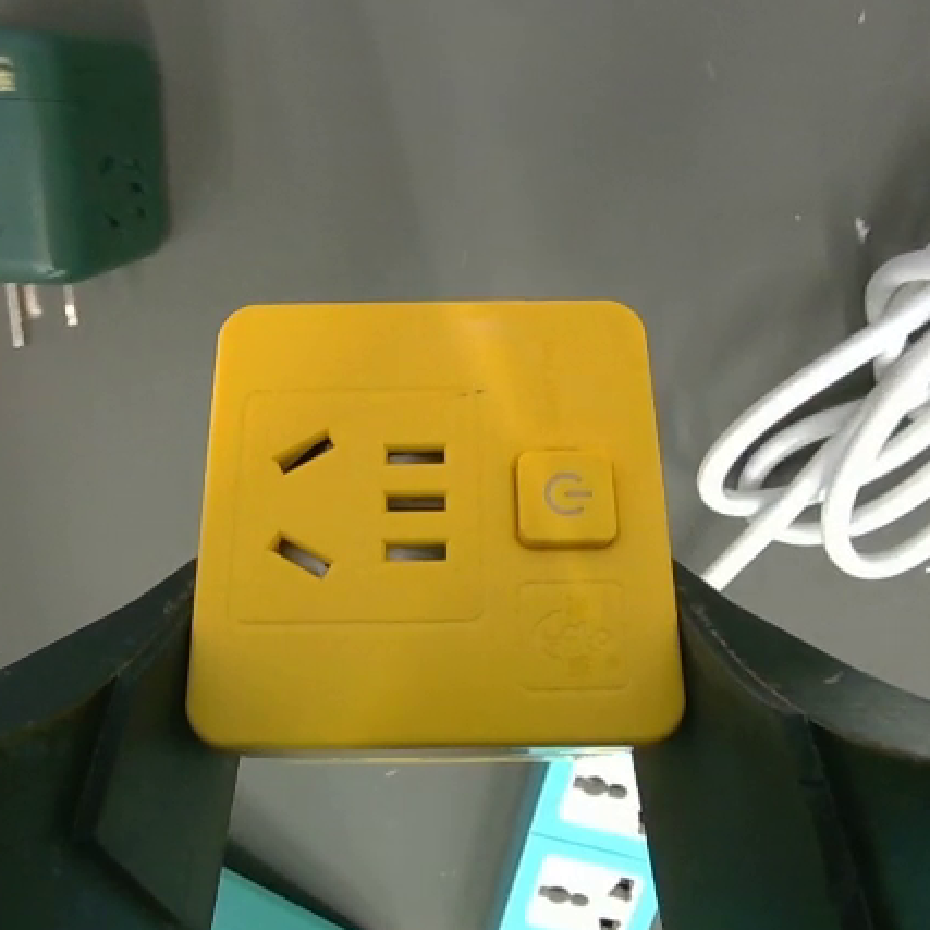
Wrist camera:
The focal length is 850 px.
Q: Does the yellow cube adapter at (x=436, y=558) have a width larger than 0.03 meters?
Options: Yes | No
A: Yes
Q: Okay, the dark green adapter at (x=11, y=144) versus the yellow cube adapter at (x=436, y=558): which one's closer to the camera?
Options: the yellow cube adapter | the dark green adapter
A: the yellow cube adapter
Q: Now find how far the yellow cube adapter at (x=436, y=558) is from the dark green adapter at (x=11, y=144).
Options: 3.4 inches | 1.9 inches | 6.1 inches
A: 6.1 inches
